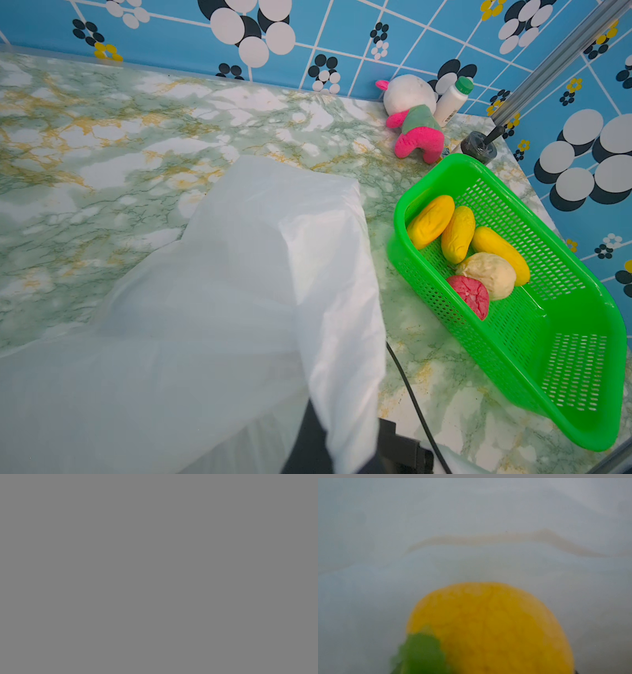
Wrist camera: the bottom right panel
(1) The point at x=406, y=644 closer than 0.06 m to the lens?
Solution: no
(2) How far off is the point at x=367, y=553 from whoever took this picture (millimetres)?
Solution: Maybe 137 mm.
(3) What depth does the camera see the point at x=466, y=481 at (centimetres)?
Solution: I'd say 16.6 cm.
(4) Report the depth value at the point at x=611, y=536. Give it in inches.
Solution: Roughly 5.3 in from the viewpoint.
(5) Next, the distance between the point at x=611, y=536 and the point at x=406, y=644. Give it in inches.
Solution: approx 5.9 in
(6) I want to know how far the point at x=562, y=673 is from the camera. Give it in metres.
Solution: Approximately 0.077 m.
